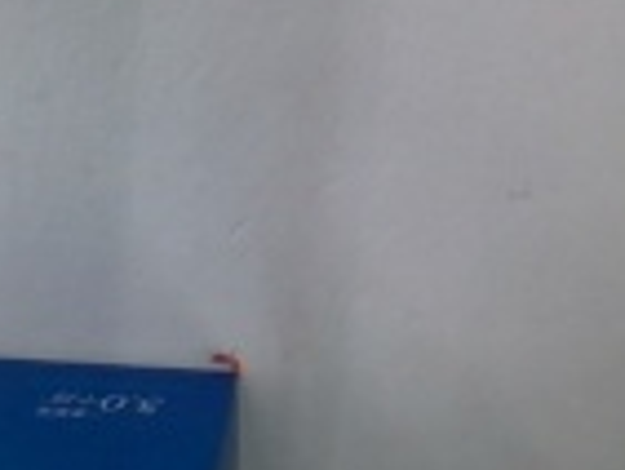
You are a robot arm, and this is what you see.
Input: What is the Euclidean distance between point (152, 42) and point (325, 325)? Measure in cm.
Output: Estimated: 10.0cm.
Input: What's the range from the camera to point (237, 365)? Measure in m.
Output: The depth is 0.301m.
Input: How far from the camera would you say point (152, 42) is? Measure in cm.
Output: Close to 27.6cm.
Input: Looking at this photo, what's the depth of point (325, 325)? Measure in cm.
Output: About 29.8cm from the camera.
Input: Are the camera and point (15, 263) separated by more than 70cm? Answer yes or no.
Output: No
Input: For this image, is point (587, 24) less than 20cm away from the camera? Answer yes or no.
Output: No
